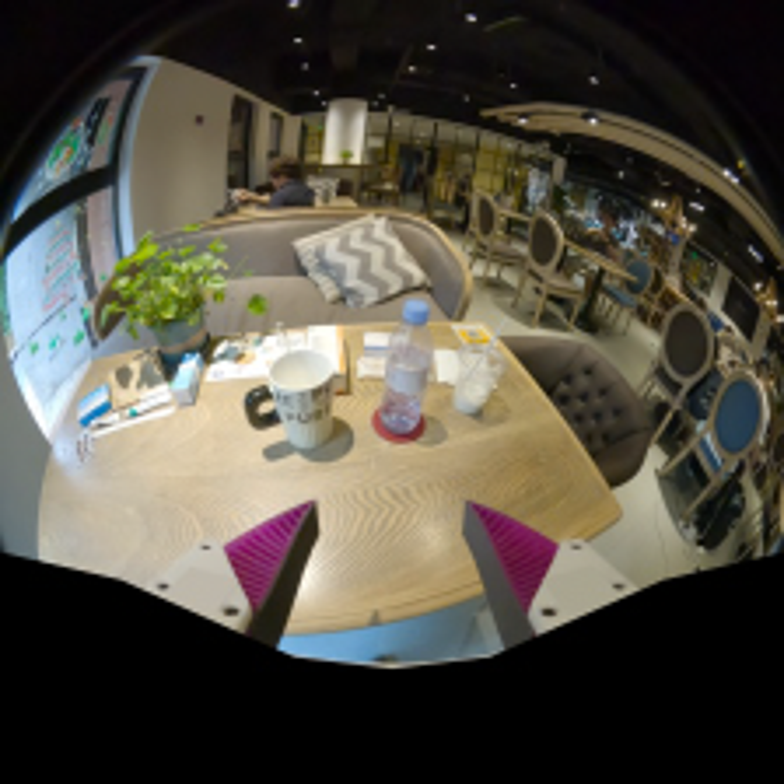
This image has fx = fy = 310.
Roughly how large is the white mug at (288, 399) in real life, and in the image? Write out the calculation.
Actual size ≈ 12.2 cm
Edge pixels: (288, 355), (288, 439)
Apparent size = 439 - 355 = 84 px
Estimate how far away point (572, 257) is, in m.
3.047
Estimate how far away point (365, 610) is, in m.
0.286
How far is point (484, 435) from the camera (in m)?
0.511
